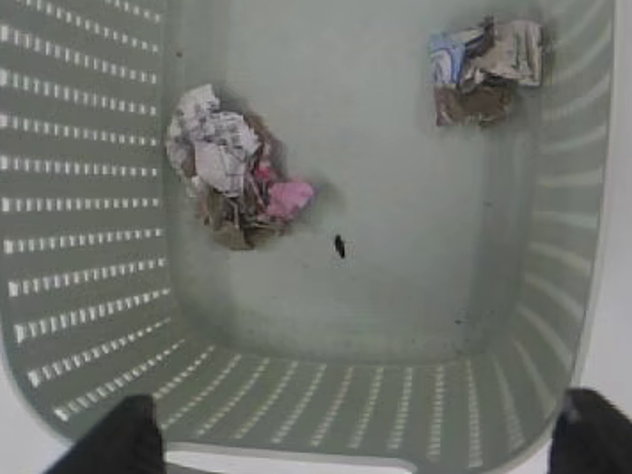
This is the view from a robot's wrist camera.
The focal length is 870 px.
**From this vantage point, how far off is the basket at pixel (73, 197)?**
26.2 cm

**Right or left: which way to slide the gripper toward the basket at pixel (73, 197)?**
left

